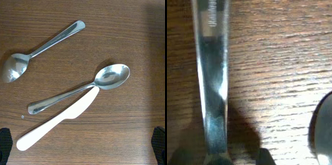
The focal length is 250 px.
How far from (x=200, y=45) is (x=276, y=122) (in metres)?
0.041

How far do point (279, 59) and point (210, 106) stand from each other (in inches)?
1.15

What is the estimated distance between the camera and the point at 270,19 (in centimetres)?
8.0

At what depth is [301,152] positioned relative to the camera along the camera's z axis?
0.344ft

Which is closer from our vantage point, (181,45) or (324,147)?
(181,45)

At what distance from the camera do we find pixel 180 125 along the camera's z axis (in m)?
0.091

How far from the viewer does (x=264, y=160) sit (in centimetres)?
8.5

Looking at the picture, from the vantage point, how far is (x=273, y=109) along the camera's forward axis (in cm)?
9.4

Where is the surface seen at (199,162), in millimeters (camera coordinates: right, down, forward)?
(-20, 32, 99)

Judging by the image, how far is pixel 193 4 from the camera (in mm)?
73

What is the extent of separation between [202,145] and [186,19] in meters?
0.049

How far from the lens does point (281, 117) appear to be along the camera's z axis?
96 millimetres

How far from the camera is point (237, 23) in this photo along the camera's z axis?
3.09 inches

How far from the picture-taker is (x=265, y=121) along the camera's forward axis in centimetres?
9.6

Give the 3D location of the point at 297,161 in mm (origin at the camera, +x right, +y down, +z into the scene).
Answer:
(19, 32, 107)

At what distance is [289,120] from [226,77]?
0.031 m

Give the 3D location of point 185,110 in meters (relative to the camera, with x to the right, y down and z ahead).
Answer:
(-0.024, 0.010, 0.089)

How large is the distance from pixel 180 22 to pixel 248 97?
0.036m

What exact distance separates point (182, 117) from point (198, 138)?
11mm
